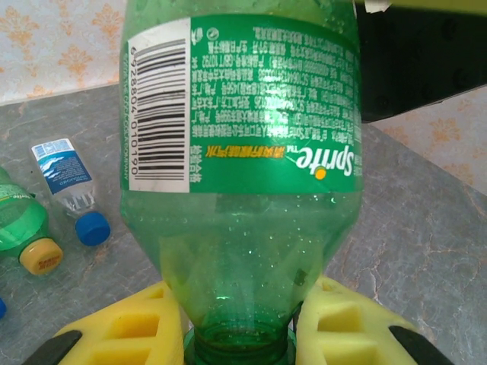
Input: What is the real-world size of the green label near <242, 104> at its longest?
Output: around 52 mm
Input: Looking at the picture, what's the actual width of the green label near <242, 104>?
Output: around 30 mm
Input: Which lies at a shorter distance from the camera: the blue cap near <92, 227> or the green label near <242, 104>?
Output: the green label
